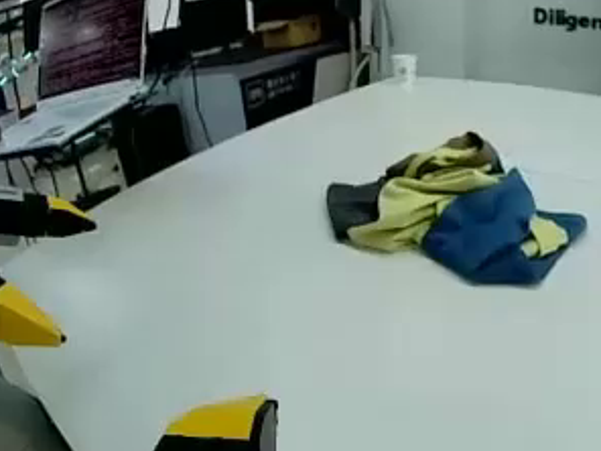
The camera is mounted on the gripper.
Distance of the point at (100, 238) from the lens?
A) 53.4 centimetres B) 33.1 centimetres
A
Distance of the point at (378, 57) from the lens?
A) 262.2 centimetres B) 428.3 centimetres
A
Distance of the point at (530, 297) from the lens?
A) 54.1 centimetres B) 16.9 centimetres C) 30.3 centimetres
C
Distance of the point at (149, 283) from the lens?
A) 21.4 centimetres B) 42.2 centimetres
B
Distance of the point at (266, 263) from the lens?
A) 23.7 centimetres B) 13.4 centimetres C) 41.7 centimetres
C
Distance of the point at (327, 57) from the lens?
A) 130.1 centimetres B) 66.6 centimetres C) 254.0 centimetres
C
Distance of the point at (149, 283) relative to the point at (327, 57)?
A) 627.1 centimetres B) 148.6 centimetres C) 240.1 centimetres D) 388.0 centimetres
C
